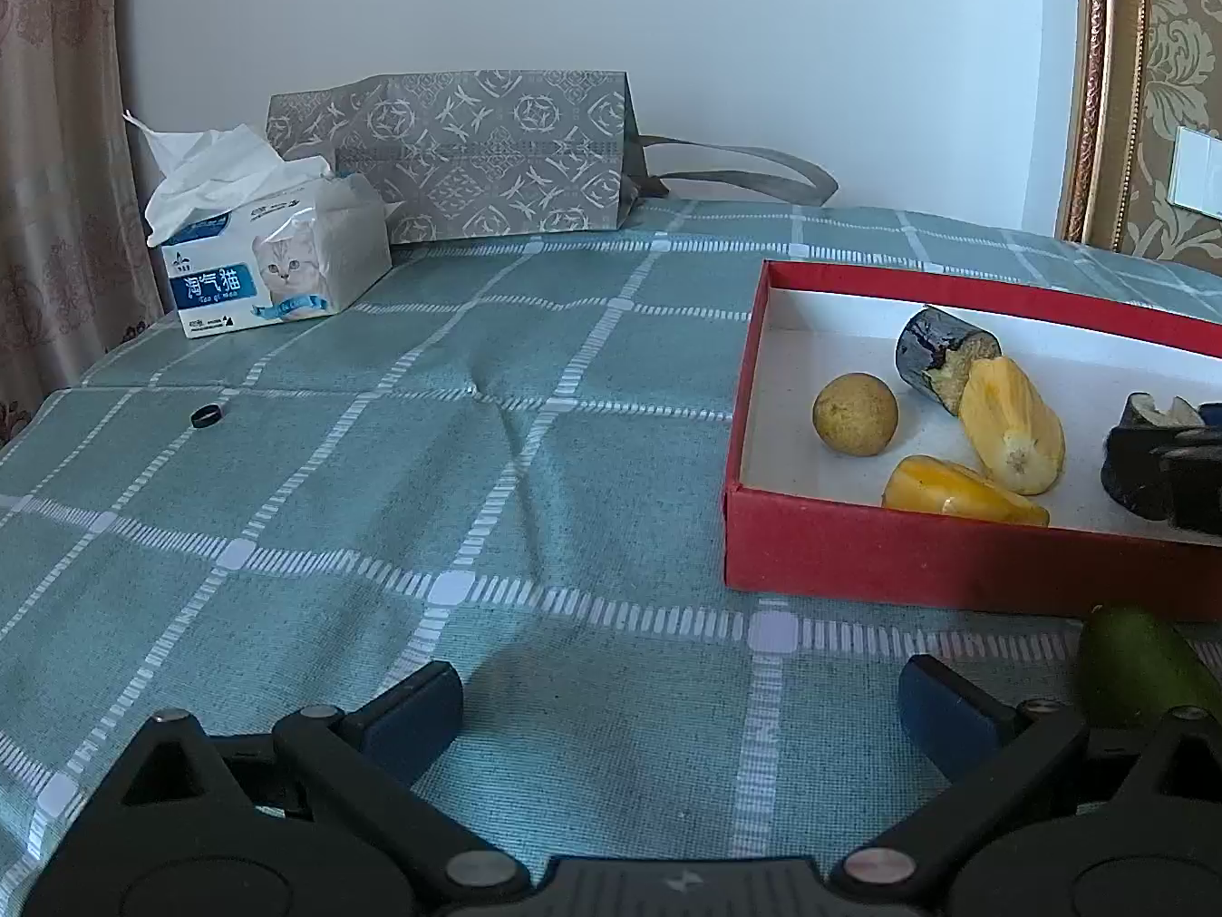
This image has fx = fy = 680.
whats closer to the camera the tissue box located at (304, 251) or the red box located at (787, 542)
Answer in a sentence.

For the tissue box located at (304, 251) versus the red box located at (787, 542), closer to the camera is the red box.

